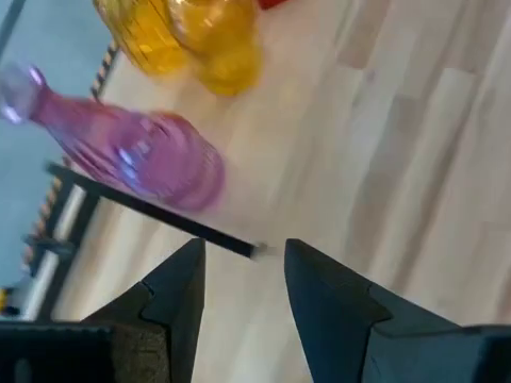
Query: Say whether the ribbed pink vase is less than 20 in from the pincer tips.
Result: yes
